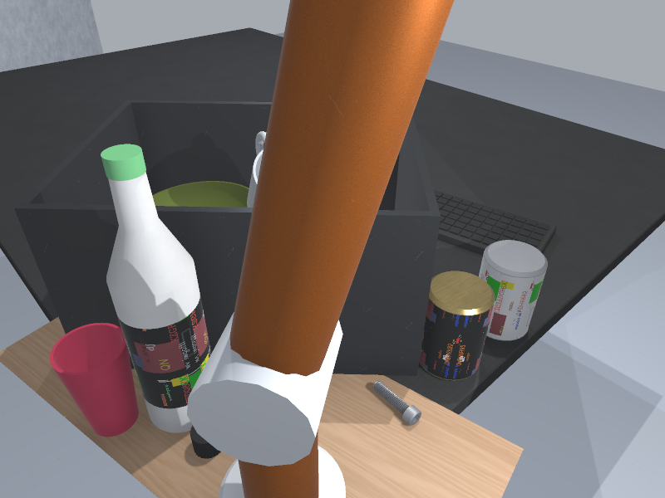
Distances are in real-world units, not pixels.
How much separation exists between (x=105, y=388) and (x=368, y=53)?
42.4 cm

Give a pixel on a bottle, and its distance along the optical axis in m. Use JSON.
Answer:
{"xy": [154, 295], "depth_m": 0.432}

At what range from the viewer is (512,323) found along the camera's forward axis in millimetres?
627

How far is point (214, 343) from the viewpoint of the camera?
57.9cm

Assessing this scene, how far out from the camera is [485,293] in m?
0.556

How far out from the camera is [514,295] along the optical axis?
0.602 m

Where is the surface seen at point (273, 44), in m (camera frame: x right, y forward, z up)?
(-0.216, 1.863, 0.744)

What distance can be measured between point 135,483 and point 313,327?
1.360 meters

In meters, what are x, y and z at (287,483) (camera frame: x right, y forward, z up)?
(-0.034, 0.389, -0.178)

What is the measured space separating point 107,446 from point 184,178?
40.6 cm

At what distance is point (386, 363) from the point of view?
0.591 metres

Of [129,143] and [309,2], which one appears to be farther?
[129,143]

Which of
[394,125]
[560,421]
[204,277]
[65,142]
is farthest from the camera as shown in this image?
[560,421]

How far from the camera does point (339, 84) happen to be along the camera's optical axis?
203 mm

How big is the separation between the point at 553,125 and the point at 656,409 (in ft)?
3.289

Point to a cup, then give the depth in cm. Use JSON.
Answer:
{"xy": [101, 384], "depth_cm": 48.1}

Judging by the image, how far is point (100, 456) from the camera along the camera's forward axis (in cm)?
146.2

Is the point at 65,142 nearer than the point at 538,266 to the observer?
No

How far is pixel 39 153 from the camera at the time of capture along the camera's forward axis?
1.093m

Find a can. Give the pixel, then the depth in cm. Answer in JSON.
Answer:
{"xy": [455, 324], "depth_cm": 54.3}
